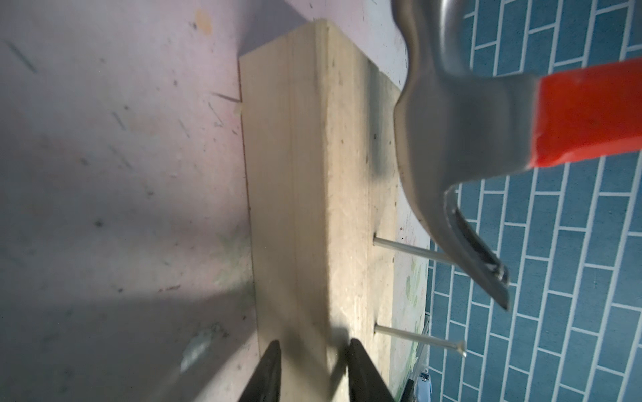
In a straight line, how far is the wooden block from the fingertips?
Options: 15.2 in | 7.3 in | 3.5 in
Answer: 3.5 in
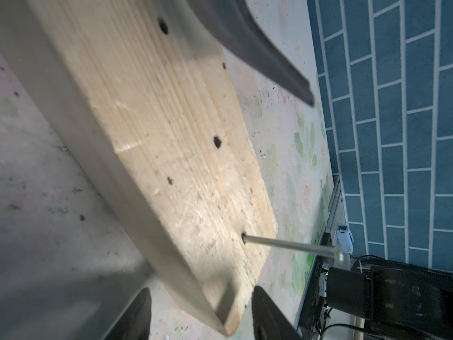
In a straight line, how far is the wooden block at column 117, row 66 from the fingertips?
Options: 17.6 in | 1.8 in | 8.2 in | 3.8 in
Answer: 3.8 in
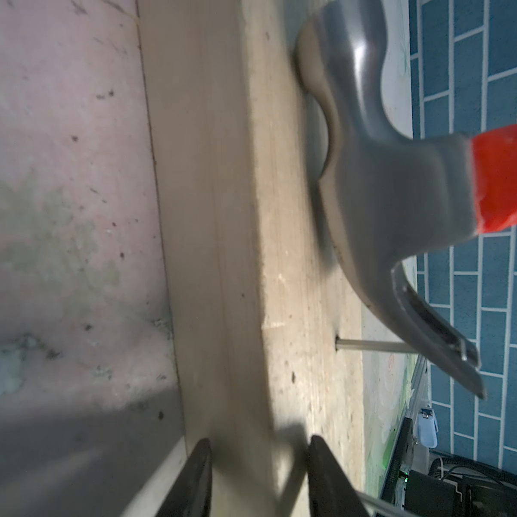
In a straight line, how far is the wooden block from the fingertips?
Options: 2.0 in | 4.1 in | 8.6 in
Answer: 2.0 in
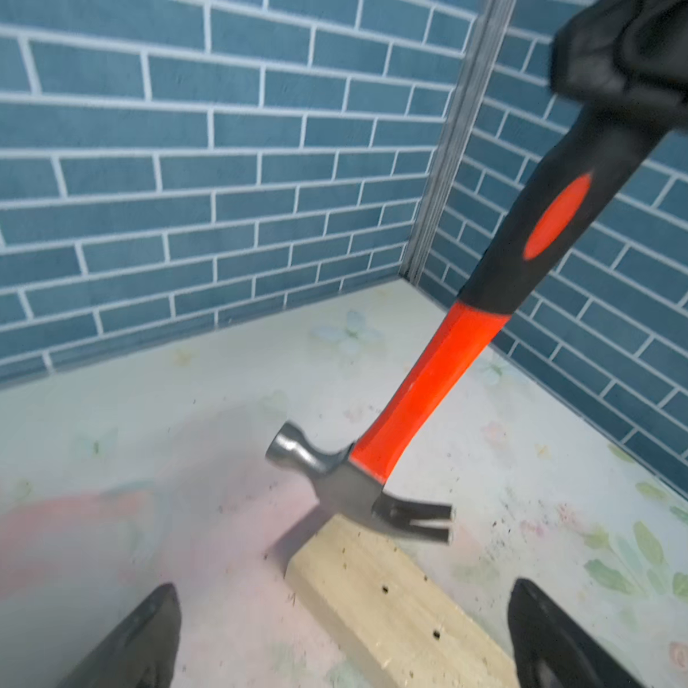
In a straight line, how far is the wood block from the fingertips?
Options: 9.8 in | 4.7 in
Answer: 9.8 in
